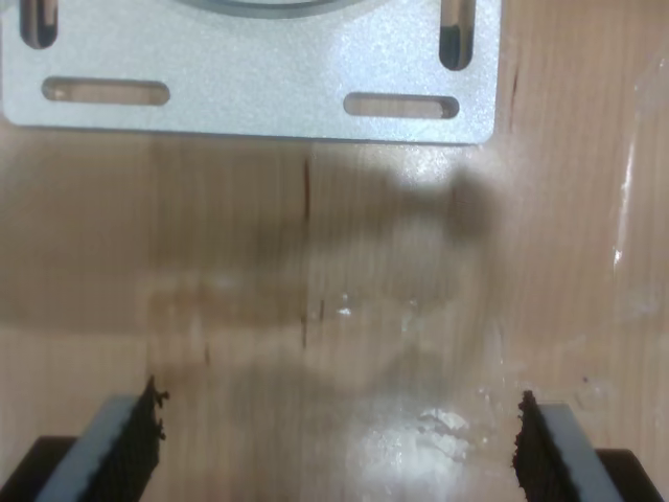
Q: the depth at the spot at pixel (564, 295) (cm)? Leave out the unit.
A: 19.0
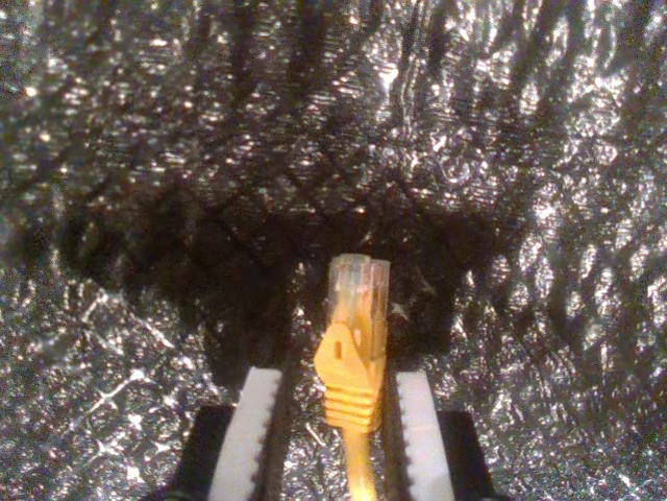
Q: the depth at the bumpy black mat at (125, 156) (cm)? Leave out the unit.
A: 12.3
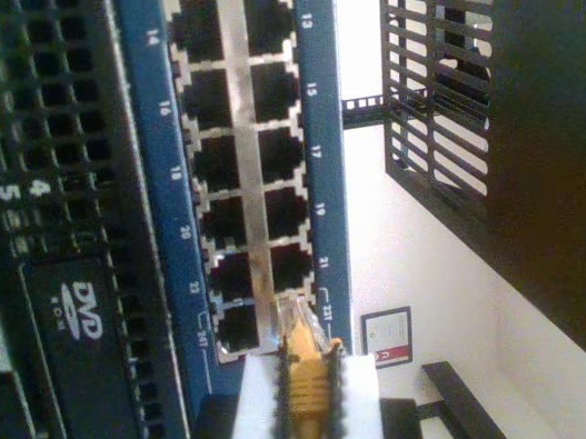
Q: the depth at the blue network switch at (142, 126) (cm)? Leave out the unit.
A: 13.8
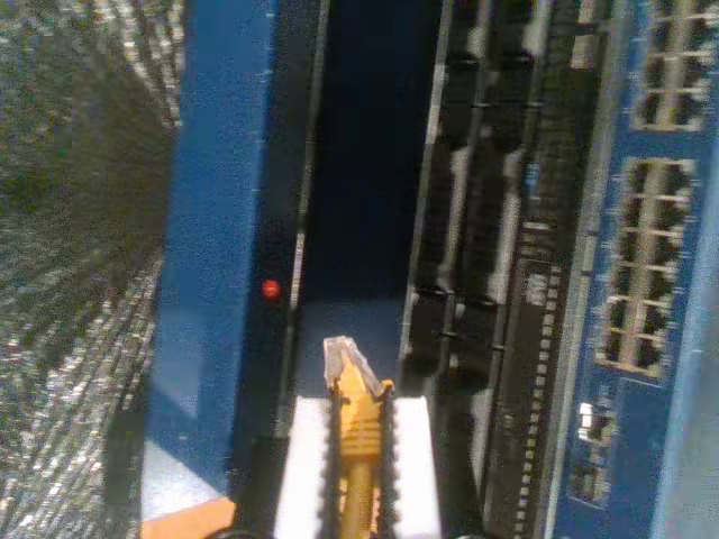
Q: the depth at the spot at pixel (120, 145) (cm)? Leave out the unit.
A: 32.0
